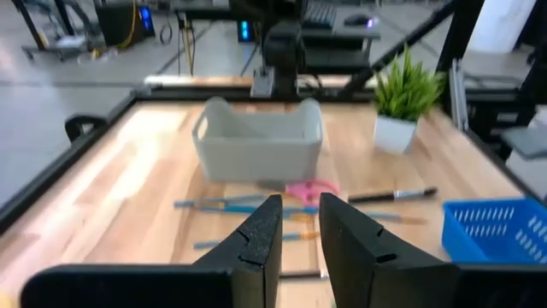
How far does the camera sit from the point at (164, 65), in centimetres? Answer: approximately 356.2 centimetres
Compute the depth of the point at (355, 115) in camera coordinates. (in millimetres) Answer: approximately 619 millimetres
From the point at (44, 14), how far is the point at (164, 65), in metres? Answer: approximately 2.082 metres
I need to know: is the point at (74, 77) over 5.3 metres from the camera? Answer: no
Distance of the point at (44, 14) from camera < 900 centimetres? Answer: yes
